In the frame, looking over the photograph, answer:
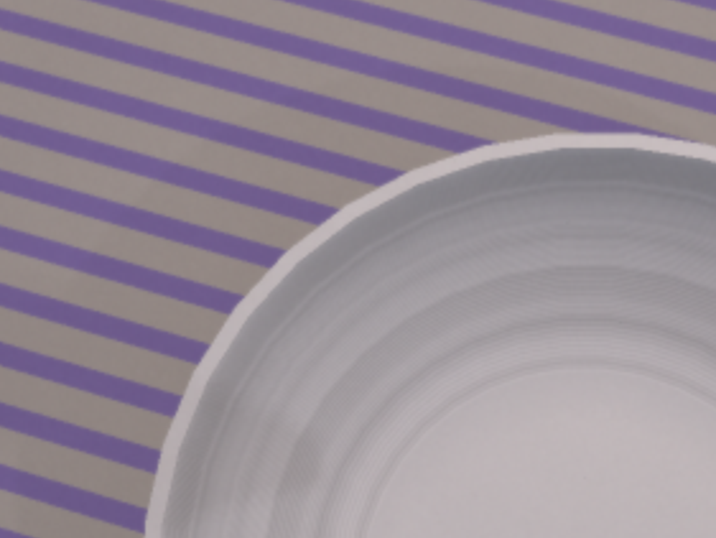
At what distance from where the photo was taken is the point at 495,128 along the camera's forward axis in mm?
323

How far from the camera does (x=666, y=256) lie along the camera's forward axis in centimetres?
29.3

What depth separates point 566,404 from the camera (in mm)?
298

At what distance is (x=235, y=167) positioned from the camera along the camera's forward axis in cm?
32.3

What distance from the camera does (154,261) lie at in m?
0.32
